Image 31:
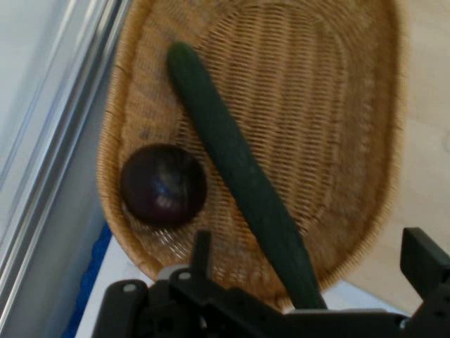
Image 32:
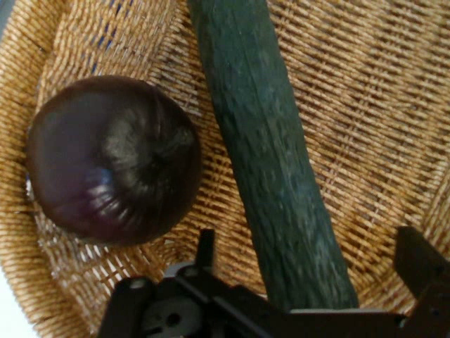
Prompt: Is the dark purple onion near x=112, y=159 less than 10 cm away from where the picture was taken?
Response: no

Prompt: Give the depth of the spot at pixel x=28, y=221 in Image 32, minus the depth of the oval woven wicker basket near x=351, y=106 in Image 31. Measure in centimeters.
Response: -21.6 cm

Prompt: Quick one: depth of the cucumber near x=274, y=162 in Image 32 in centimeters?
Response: approx. 18.2 cm

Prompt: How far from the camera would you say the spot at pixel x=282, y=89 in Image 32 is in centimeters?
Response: approx. 19.1 cm

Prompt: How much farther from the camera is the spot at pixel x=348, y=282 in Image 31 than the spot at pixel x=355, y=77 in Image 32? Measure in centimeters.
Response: 15.8 cm

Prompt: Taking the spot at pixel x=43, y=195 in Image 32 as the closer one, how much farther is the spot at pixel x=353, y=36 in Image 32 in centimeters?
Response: approx. 5.4 cm

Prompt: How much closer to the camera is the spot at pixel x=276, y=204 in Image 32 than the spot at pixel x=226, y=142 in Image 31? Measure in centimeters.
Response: 20.3 cm

